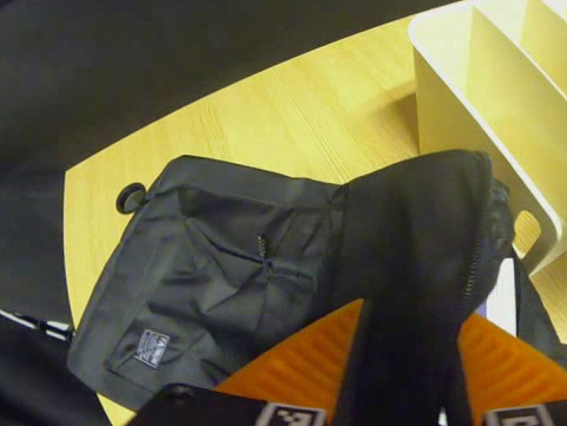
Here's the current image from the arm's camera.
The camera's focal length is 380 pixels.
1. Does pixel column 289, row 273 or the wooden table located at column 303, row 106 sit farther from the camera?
The wooden table located at column 303, row 106.
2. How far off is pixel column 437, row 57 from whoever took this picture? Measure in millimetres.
Pixel column 437, row 57 sits about 329 mm away.
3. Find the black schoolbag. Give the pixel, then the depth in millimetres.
column 232, row 272, 361 mm
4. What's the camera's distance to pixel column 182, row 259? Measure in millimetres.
That's 372 mm.
